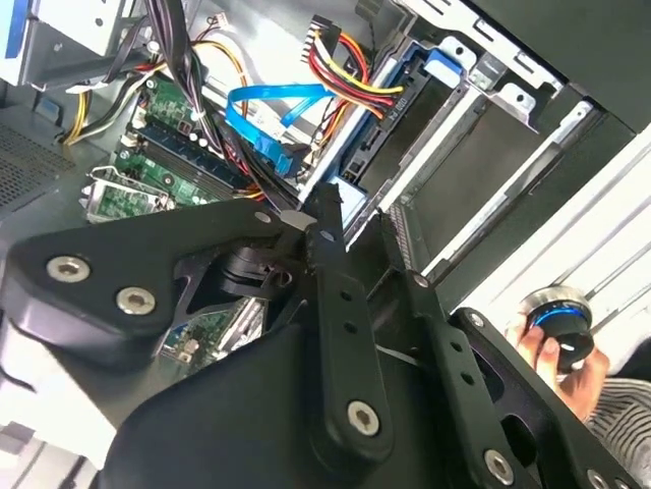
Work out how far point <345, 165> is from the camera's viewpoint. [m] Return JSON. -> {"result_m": 0.212}
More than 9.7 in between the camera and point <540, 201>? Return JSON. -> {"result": false}
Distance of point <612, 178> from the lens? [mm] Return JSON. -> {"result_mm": 356}
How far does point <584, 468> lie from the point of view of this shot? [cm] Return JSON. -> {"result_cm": 7.6}
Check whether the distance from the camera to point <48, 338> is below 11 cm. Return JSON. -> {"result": true}
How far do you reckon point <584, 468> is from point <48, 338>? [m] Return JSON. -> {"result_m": 0.099}
